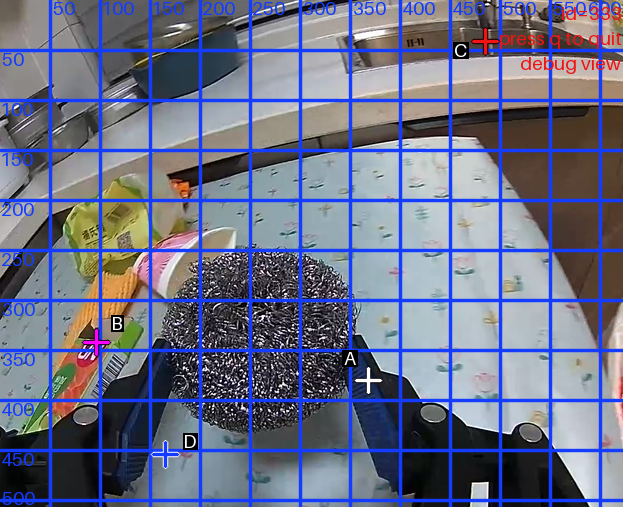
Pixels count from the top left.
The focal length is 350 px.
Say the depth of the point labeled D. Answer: That's 18.9 centimeters.
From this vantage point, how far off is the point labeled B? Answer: 15.3 centimeters.
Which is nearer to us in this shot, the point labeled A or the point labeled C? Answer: Looks like the point labeled A.
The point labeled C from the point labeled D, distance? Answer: Somewhere around 98.0 centimeters.
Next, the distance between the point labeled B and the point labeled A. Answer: Roughly 13.9 centimeters.
